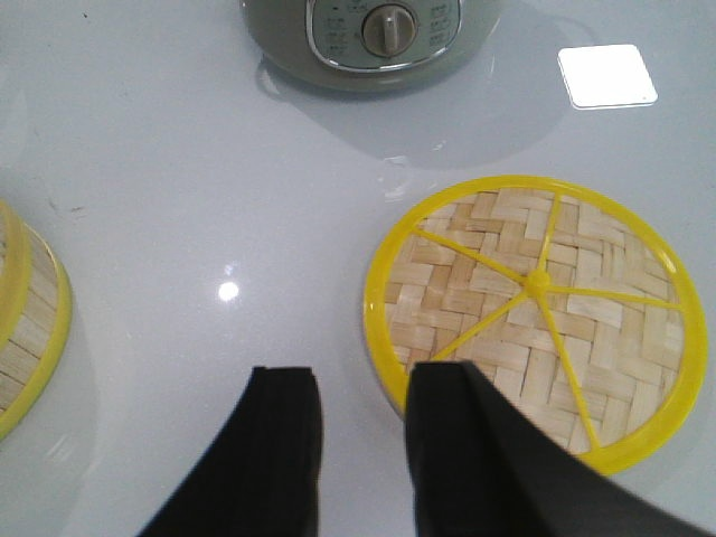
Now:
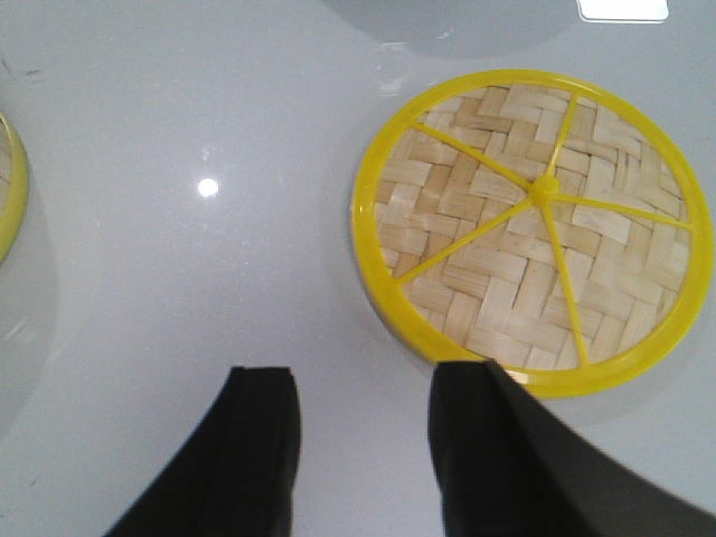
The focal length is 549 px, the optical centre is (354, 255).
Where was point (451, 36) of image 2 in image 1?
[442, 150]
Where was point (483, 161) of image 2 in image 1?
[480, 260]
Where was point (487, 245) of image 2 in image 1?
[490, 337]
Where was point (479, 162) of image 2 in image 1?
[476, 261]
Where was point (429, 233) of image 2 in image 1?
[436, 328]
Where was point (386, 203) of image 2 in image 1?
[395, 303]
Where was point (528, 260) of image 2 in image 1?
[530, 348]
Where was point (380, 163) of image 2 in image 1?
[387, 267]
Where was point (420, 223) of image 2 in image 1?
[427, 320]
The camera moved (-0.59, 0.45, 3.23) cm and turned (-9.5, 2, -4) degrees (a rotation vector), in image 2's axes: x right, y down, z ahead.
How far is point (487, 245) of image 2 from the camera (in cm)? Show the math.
In image 1: (490, 337)
Lens distortion: small
With the camera's turn undone = (490, 337) rotated by (9.5, -2, 4) degrees = (466, 254)
Parallax in x = 466 - 487 = -21 px
Pixels from centre = 466 - 354 = 112 px
Depth = (focal length * move right - pixels from centre * move ahead) / parallax = (549 * (-0.59) - 112 * 3.23) / (-21) = (-323.91 - 361.76) / (-21) = -685.67 / (-21) = 32.7 cm
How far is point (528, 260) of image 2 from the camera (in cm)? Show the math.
In image 1: (530, 348)
Lens distortion: small
With the camera's turn undone = (530, 348) rotated by (9.5, -2, 4) degrees = (503, 267)
Parallax in x = 503 - 528 = -25 px
Pixels from centre = 503 - 354 = 149 px
Depth = (focal length * move right - pixels from centre * move ahead) / parallax = (549 * (-0.59) - 149 * 3.23) / (-25) = (-323.91 - 481.27) / (-25) = -805.18 / (-25) = 32.2 cm
